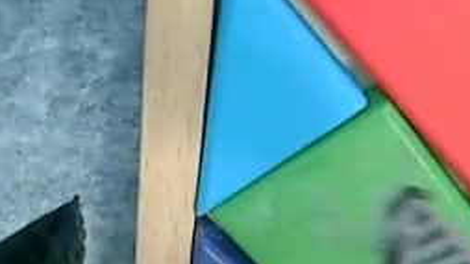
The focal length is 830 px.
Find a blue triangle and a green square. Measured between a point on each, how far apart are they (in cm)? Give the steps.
Blue triangle: at (278, 93), depth ≈ 13.1 cm
Green square: at (304, 222), depth ≈ 14.2 cm
Gap across the image ≈ 2.3 cm
Depth gap = 14.2 − 13.1 = 1.1 cm
Distance = √(gap across the image² + depth gap²) = √(2.3² + 1.1²) = 2.5 cm
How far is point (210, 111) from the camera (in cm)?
13.3
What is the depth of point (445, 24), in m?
0.124
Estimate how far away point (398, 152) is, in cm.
13.5
